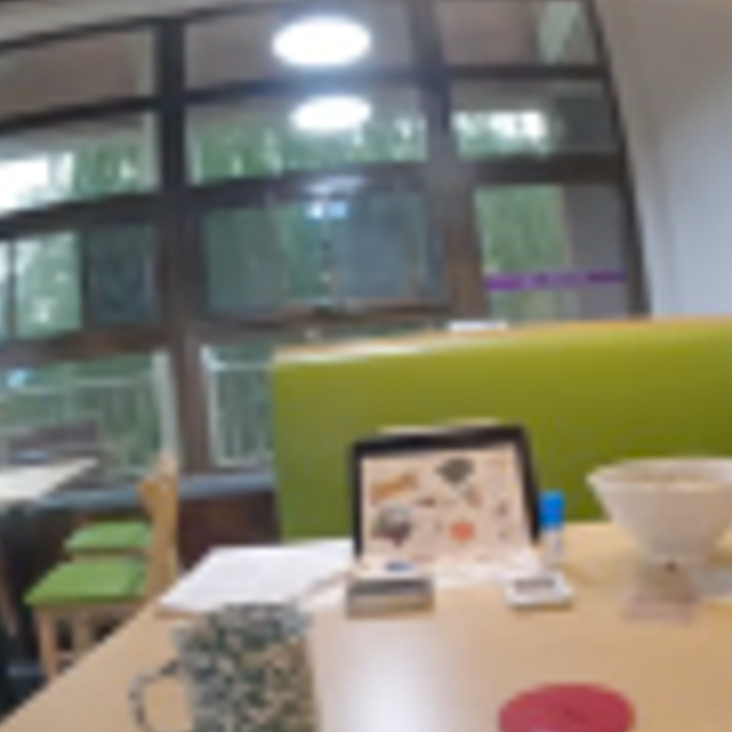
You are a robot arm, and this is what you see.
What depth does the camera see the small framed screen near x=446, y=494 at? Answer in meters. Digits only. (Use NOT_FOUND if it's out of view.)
0.911
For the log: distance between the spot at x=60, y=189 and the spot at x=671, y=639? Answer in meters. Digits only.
3.070
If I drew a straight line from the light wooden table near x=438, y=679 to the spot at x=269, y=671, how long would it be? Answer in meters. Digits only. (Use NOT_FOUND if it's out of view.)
0.168
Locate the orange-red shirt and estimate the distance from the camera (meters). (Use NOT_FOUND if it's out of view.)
NOT_FOUND
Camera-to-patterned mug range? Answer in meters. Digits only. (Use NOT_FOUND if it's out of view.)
0.374
